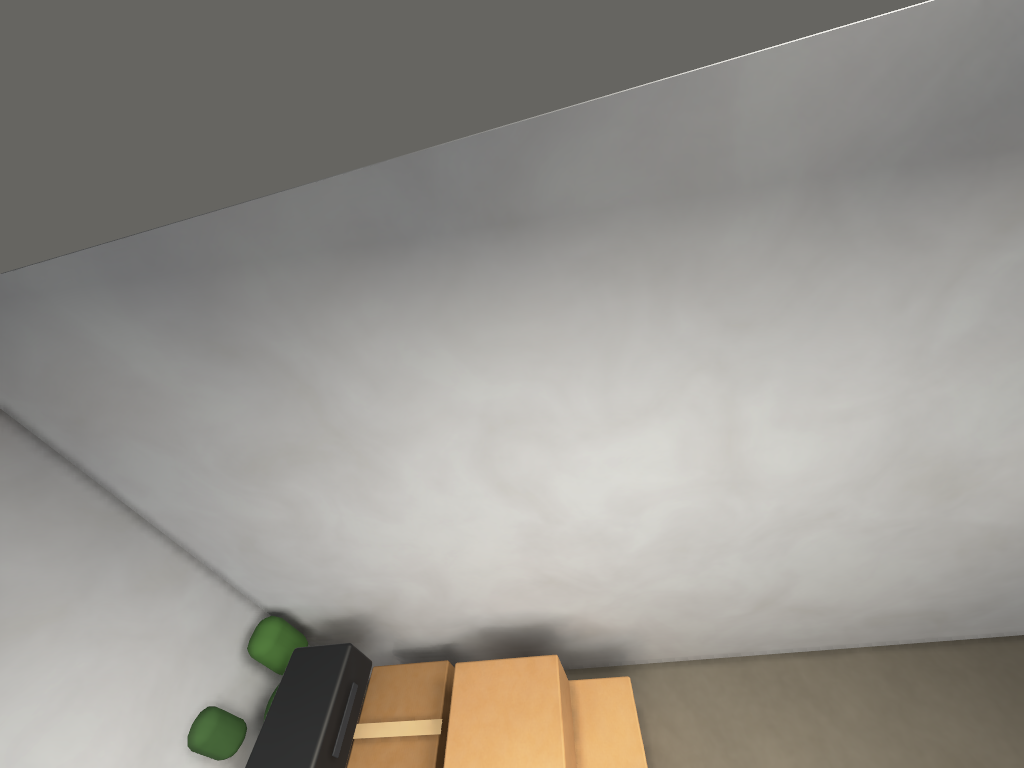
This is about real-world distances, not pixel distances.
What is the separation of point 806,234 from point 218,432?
1576 millimetres

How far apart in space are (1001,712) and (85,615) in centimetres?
354.2

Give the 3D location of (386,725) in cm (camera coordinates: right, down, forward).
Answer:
(-55.0, 149.7, 168.9)

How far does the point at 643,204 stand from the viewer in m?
0.762

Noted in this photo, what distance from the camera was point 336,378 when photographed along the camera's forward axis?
40.05 inches

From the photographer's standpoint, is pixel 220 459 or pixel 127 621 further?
pixel 127 621

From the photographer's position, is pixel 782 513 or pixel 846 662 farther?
pixel 846 662

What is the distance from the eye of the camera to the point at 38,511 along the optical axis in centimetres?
112.9

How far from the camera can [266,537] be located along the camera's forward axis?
1449mm

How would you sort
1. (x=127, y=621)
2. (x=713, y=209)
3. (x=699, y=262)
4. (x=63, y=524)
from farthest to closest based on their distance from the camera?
(x=127, y=621), (x=63, y=524), (x=699, y=262), (x=713, y=209)

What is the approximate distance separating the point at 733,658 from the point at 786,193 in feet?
7.604

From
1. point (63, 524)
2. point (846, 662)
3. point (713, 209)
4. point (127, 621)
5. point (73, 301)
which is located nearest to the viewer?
point (713, 209)

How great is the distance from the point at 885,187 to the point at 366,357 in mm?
1154

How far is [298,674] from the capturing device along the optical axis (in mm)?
1565

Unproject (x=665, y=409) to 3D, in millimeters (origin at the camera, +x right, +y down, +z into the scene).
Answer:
(424, 70, 1064)

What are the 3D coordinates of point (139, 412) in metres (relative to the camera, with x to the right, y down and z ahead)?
(-1.059, 0.081, 1.095)

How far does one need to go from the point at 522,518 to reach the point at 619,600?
73.0 centimetres

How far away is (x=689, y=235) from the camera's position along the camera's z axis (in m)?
0.795

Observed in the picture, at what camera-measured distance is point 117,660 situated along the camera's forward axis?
4.076 feet

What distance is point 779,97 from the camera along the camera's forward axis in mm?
661

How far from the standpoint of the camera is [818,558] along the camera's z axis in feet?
4.870

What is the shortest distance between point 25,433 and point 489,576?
155.7cm

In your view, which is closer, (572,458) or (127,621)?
(572,458)
